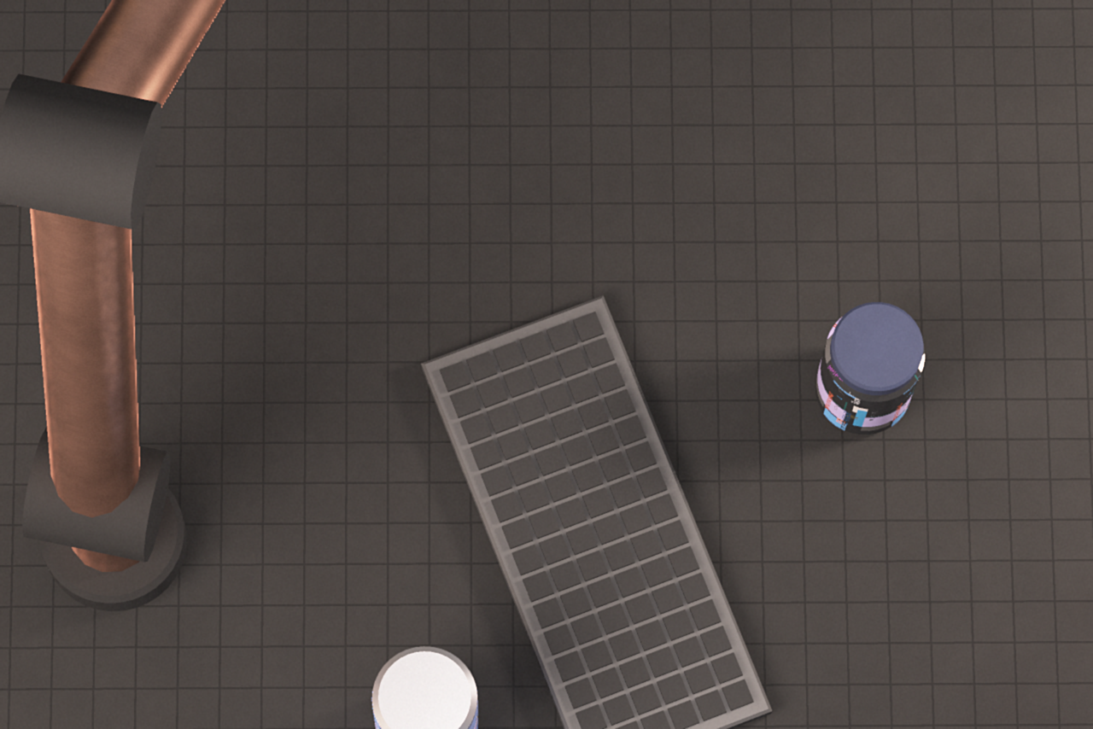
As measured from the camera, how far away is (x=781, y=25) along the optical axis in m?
3.002

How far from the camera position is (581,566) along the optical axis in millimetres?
2888

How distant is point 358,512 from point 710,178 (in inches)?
12.98

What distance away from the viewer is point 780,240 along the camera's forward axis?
9.723 feet

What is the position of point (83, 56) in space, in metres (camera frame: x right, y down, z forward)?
(-0.255, -0.170, 2.430)

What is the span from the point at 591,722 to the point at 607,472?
16.7 cm

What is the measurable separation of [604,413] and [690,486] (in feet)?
0.247

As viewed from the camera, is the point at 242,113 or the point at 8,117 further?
the point at 242,113

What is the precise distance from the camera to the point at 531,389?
9.573 feet

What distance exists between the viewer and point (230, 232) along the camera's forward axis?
296.0cm

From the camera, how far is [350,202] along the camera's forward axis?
296.6cm

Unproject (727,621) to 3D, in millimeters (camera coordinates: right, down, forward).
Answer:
(118, 168, 2883)

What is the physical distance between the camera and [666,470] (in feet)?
9.541

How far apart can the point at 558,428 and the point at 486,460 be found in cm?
5.2

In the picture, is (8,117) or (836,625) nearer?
(8,117)

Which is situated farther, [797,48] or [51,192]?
[797,48]

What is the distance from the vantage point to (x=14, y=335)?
2.940 meters
